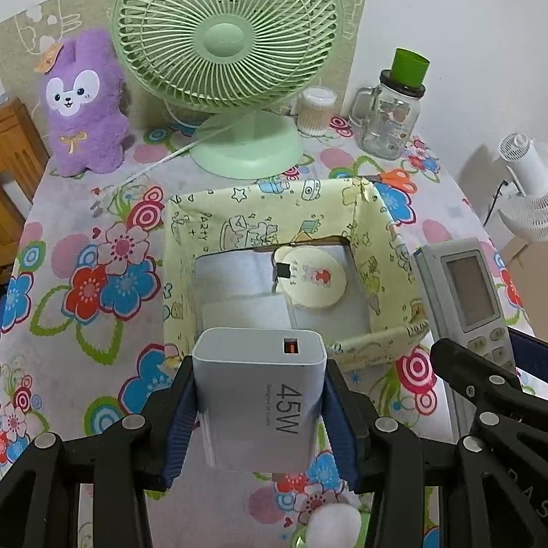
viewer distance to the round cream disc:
31 cm.
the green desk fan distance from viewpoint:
20 cm.
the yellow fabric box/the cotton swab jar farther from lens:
The cotton swab jar.
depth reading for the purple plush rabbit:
31 cm.
